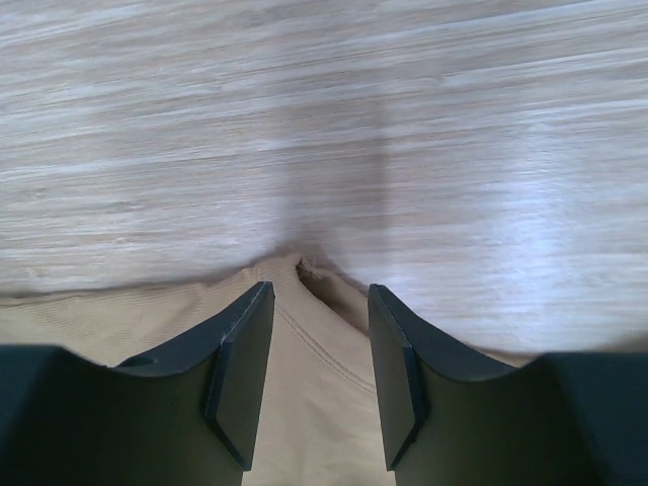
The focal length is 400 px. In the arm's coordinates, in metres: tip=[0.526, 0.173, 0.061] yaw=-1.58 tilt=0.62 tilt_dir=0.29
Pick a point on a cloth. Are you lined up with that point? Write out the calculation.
Cloth: pixel (318, 439)
Where the gripper would land if it went straight down: (337, 257)
Gap right in the picture: about -0.010 m
Gap up in the picture: about -0.112 m
Picture right, in the arm's axes = (cos(yaw), sin(yaw)) = (cos(-1.58), sin(-1.58)) = (-0.009, -1.000)
Picture up, in the arm's axes = (-sin(yaw), cos(yaw)) = (1.000, -0.009)
Move = gap right * picture right + gap up * picture up = -0.010 * (-0.009, -1.000) + (-0.112) * (1.000, -0.009) = (-0.112, 0.011) m
New position = tip + move = (0.526, 0.173) + (-0.112, 0.011) = (0.414, 0.184) m
Length of the move = sqrt((-0.112)^2 + 0.011^2) = 0.113 m
Lined up (within 0.02 m)? 0.113 >= 0.02, so no
